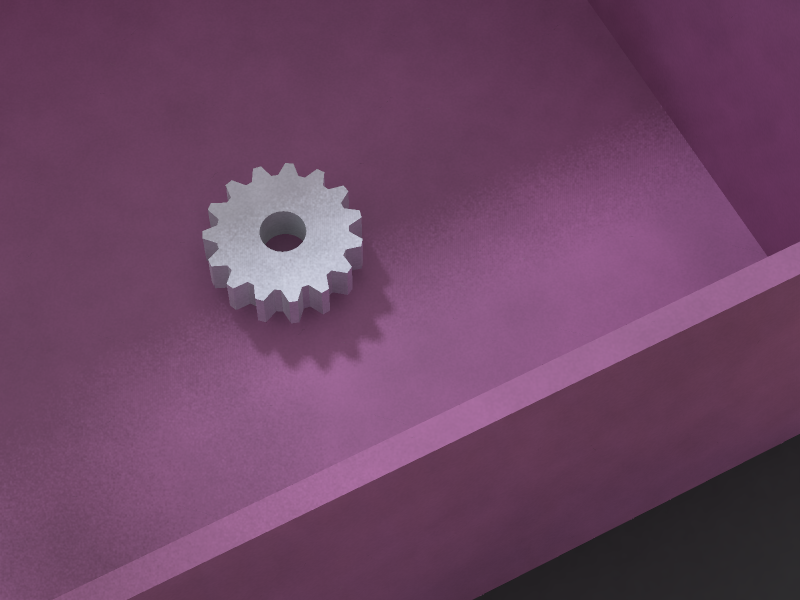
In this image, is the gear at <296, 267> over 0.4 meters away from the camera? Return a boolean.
true
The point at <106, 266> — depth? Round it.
approx. 0.55 meters
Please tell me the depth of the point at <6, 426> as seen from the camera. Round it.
approx. 0.52 meters
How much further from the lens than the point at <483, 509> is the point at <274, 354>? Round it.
approx. 0.09 meters
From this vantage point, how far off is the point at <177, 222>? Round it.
approx. 0.55 meters
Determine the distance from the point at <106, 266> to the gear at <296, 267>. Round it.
approx. 0.06 meters
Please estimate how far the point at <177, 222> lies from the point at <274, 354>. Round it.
approx. 0.05 meters
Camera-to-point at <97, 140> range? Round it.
approx. 0.57 meters
